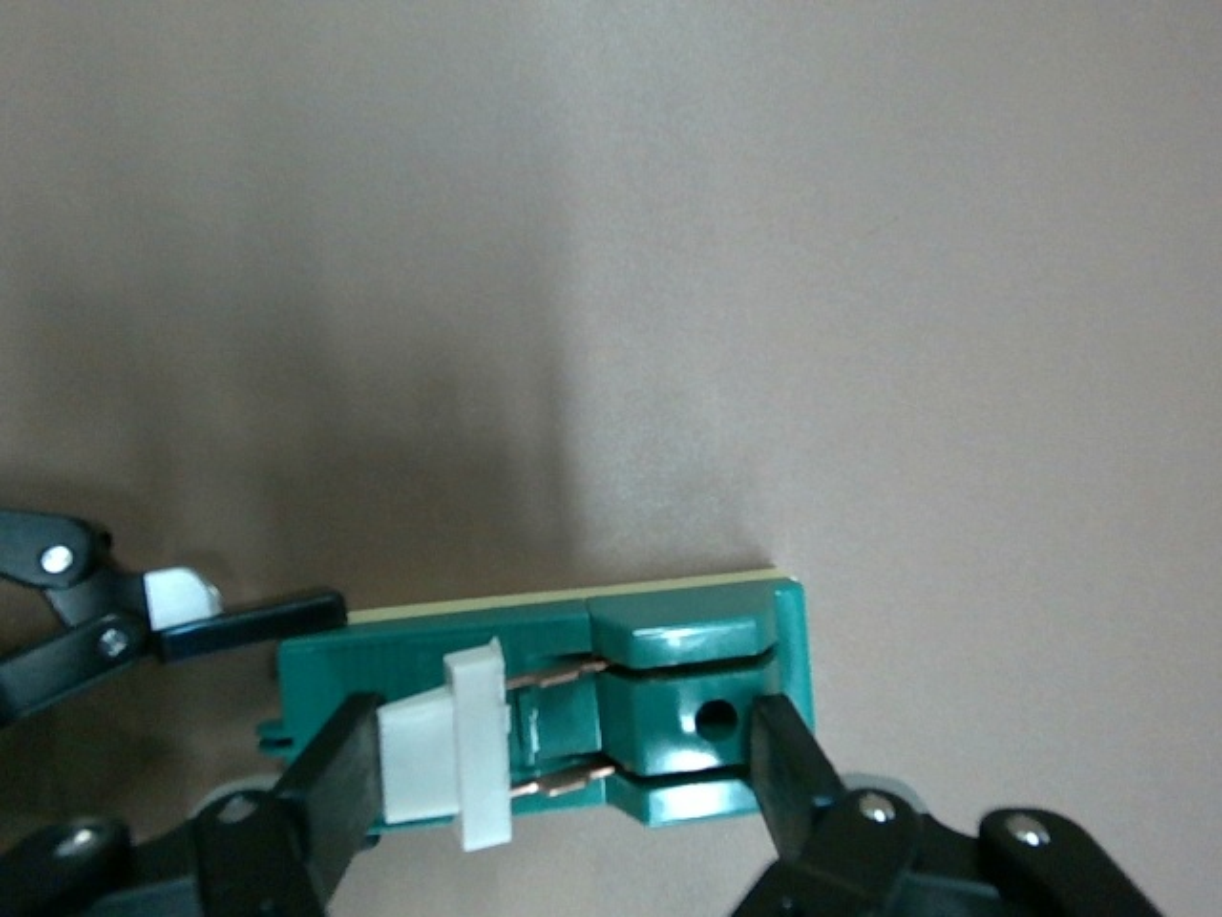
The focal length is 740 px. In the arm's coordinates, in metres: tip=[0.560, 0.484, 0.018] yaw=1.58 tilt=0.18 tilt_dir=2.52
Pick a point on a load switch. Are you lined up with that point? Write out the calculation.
Load switch: pixel (688, 717)
Spot straight below the gripper: (567, 730)
Error right in the image ≈ 0.023 m
Error up in the image ≈ 0.007 m
Image right, in the arm's axes = (cos(yaw), sin(yaw)) = (cos(1.58), sin(1.58)) = (-0.009, 1.000)
Image up, in the arm's axes = (-sin(yaw), cos(yaw)) = (-1.000, -0.009)
Move = error right · image right + error up · image up = 0.023 · (-0.009, 1.000) + 0.007 · (-1.000, -0.009) = (-0.007, 0.023) m
Target = tip + move = (0.560, 0.484) + (-0.007, 0.023) = (0.553, 0.507) m
Distance to move = √((-0.007)² + 0.023²) = 0.024 m
Lined up (within 0.02 m)? 0.024 ≥ 0.02, so no
